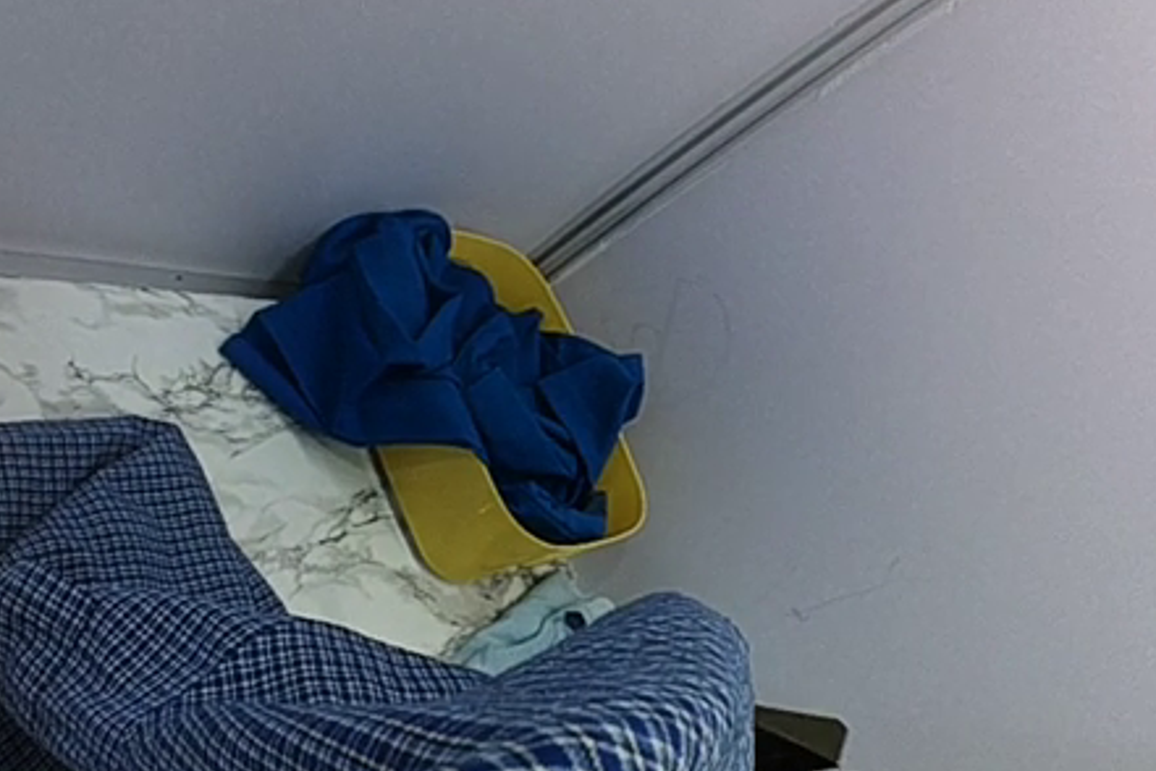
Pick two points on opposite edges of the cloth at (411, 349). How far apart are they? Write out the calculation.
Actual span ≈ 32.0 cm
Edge pixels: (303, 273), (597, 480)
Apparent span = sqrt((597 - 303)^2 + (480 - 273)^2) = 360 px
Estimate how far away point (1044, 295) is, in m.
0.700
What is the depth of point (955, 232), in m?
0.744
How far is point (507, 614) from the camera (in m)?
0.754
